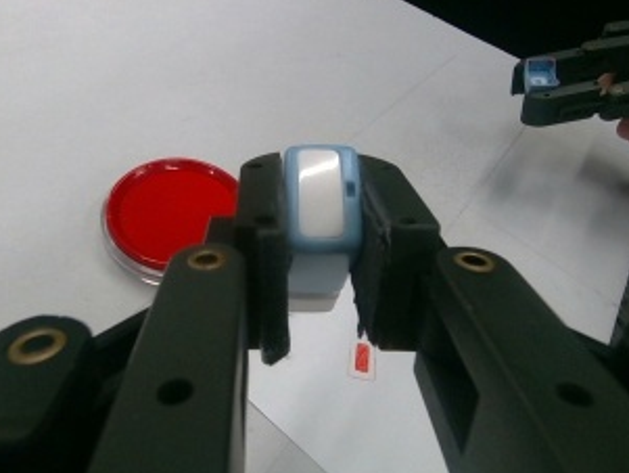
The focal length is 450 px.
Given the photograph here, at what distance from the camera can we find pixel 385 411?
20.8 centimetres

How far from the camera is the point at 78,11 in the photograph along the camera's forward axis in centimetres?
35.0

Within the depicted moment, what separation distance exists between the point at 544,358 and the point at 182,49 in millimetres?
362

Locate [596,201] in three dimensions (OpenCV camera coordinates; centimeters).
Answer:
(21.3, -2.6, 35.7)

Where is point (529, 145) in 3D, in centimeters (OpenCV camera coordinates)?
(17.6, -7.5, 38.4)

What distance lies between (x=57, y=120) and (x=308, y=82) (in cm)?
18.8

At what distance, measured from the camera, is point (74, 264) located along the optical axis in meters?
0.21

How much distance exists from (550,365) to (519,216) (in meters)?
0.29

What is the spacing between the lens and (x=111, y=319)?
0.658 feet

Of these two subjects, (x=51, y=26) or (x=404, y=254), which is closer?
(x=404, y=254)

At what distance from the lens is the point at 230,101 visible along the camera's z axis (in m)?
0.32

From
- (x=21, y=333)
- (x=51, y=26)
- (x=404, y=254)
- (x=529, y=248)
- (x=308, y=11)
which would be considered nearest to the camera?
(x=21, y=333)

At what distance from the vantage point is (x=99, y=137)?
0.883 ft

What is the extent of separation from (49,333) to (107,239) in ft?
0.54

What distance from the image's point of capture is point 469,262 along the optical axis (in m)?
0.08

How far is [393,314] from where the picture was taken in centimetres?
9.2

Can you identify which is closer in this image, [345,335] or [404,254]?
[404,254]

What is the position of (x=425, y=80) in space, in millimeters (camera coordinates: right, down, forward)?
(98, -139, 410)

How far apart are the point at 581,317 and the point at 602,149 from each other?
0.20m

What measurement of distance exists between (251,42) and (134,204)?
218mm

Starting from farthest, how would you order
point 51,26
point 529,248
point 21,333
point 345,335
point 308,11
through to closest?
1. point 308,11
2. point 51,26
3. point 529,248
4. point 345,335
5. point 21,333

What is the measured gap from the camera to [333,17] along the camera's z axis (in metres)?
0.45
